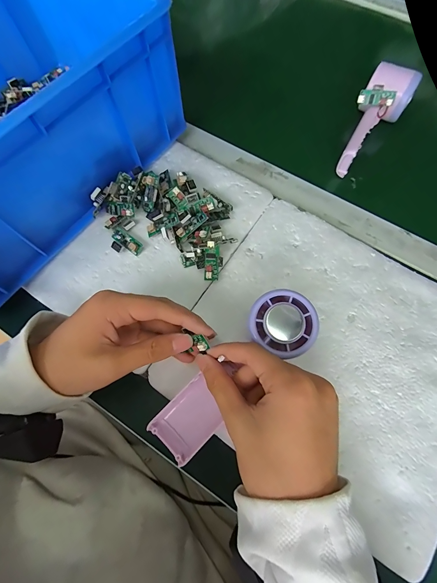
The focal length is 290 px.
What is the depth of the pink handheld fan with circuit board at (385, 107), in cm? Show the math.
Edge pixels: (408, 68), (336, 173)
True size: about 15.9 cm
Apparent size = sqrt((408 - 336)^2 + (173 - 68)^2) = 127 px
Distance = focal length * true size / apparent size = 290 * 15.9 / 127 = 36.3 cm
